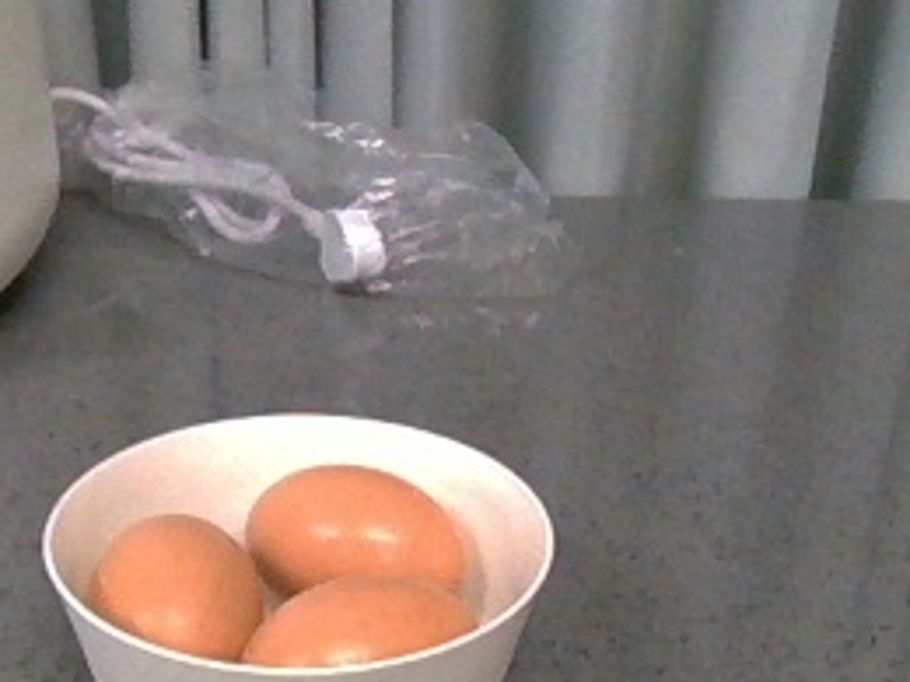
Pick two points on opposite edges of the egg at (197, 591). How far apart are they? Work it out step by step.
Real span: about 4.1 cm
Endpoints: (105, 545), (255, 621)
Span in pixels = sqrt((255 - 105)^2 + (621 - 545)^2) = 168 px
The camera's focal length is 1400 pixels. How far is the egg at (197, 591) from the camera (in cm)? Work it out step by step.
Depth = focal length * real span / span in pixels = 1400 * 4.1 / 168 = 34.2 cm
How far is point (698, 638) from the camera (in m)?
0.37
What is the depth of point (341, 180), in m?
0.61
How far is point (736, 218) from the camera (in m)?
0.68
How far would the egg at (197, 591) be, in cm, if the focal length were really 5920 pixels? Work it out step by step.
Depth = focal length * real span / span in pixels = 5920 * 4.1 / 168 = 144.5 cm
